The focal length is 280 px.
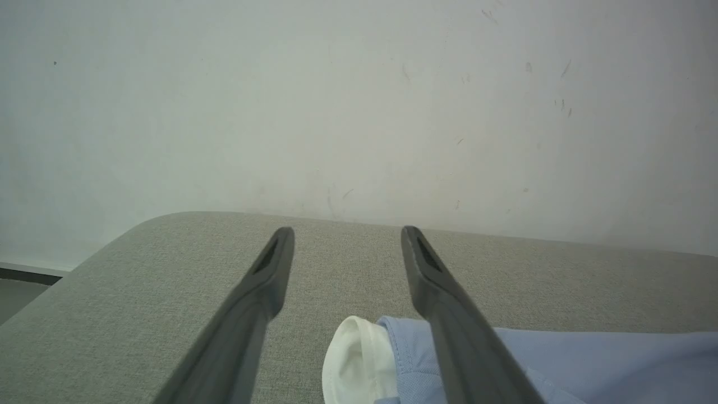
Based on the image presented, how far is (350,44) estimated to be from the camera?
446 mm

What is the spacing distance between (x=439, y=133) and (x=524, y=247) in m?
0.24

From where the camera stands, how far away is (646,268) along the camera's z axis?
358 mm

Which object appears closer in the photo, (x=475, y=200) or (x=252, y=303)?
(x=252, y=303)

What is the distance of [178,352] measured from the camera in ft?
0.71

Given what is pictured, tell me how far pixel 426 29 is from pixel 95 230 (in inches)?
33.78

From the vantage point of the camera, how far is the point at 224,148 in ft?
1.78

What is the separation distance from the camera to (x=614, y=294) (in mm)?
303

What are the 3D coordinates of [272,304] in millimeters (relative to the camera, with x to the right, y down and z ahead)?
(-23, 30, 77)

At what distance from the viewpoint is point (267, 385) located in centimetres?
19.8

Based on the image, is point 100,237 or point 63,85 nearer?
point 63,85

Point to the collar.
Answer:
(356,364)

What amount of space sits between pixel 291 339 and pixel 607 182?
2.087 feet

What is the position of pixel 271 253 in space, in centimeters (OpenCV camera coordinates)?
(-2.7, 1.9, 8.8)

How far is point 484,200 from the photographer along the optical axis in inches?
21.89

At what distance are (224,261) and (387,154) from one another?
0.33 meters

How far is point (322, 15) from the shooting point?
1.408 feet

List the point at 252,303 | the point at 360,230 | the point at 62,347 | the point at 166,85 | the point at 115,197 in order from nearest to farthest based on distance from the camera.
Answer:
the point at 252,303, the point at 62,347, the point at 360,230, the point at 166,85, the point at 115,197
